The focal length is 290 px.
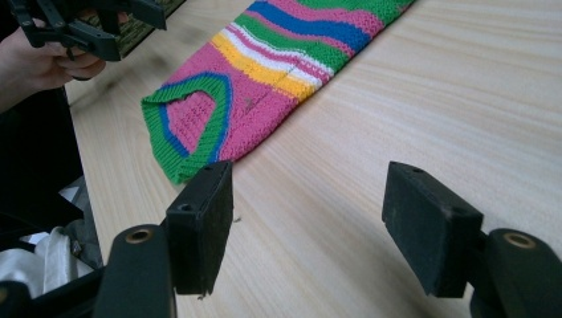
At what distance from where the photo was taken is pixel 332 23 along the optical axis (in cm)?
20.9

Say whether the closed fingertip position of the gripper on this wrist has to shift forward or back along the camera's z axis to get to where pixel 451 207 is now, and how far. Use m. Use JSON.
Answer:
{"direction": "back", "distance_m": 0.047}

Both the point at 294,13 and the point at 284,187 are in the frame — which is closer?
the point at 284,187

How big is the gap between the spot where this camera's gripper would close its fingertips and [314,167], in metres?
0.052

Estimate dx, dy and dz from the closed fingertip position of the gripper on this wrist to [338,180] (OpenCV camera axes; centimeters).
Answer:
(2.2, 0.5, 3.9)

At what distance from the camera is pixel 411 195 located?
7.9cm

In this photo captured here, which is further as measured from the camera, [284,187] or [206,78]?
[206,78]

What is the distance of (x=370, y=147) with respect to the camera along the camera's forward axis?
0.501 ft

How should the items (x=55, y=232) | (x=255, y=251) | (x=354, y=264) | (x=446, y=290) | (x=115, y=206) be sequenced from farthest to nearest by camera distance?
(x=55, y=232)
(x=115, y=206)
(x=255, y=251)
(x=354, y=264)
(x=446, y=290)

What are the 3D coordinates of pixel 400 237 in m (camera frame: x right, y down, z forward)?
(0.036, 0.024, 0.087)

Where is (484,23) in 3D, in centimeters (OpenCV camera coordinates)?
(11.4, -7.6, 16.0)

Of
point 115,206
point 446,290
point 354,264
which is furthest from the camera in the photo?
point 115,206

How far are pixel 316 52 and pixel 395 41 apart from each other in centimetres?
5.2

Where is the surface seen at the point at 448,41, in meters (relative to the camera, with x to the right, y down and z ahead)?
(0.097, -0.068, 0.165)

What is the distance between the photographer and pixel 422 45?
0.173 meters

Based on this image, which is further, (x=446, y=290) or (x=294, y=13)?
(x=294, y=13)

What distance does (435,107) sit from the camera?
0.147m

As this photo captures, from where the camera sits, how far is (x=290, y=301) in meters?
0.130

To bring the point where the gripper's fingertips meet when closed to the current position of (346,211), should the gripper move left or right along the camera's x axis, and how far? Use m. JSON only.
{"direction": "right", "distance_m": 0.023}

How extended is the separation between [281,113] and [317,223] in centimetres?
7.7

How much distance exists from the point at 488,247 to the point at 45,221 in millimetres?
657

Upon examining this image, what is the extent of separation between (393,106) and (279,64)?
0.094 metres

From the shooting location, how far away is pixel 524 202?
0.109 m

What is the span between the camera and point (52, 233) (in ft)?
1.293

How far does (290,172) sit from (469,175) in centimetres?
8.8

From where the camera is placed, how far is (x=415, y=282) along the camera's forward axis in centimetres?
11.1

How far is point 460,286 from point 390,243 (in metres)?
0.056
